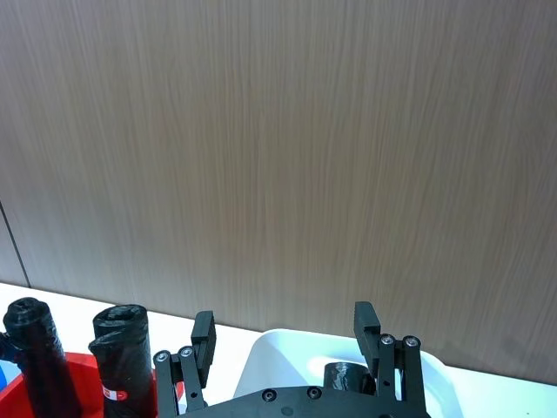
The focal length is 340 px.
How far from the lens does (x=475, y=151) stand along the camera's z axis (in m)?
0.339

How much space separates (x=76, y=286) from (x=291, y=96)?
487 millimetres

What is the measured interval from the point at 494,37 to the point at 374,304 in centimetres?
31.9

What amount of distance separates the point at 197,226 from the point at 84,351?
247mm

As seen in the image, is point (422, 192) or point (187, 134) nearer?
point (422, 192)

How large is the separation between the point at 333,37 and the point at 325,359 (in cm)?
32.6

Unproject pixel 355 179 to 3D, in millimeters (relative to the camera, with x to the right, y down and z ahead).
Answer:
(88, -33, 385)

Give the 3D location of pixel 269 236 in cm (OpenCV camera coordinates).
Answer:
(-1.0, 3.5, 44.5)

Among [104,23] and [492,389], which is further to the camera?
[492,389]

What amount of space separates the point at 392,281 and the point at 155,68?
1.251ft

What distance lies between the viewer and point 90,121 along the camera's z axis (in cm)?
44.3

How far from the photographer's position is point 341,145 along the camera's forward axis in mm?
373

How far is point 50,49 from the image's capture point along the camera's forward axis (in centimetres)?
41.6

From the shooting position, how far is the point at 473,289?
1.311ft

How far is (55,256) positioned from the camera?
22.11 inches

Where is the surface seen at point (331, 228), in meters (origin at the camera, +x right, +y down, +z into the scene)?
(0.066, 0.023, 0.417)

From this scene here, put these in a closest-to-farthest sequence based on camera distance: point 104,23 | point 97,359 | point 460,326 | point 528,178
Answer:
point 97,359, point 528,178, point 104,23, point 460,326

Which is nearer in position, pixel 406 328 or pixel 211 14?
pixel 211 14

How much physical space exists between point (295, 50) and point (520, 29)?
0.198 meters

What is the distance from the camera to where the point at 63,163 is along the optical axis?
0.481 meters

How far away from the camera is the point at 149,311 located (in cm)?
56.2

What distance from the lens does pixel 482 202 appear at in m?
0.357

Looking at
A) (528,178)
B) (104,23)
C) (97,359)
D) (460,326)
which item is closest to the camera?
(97,359)
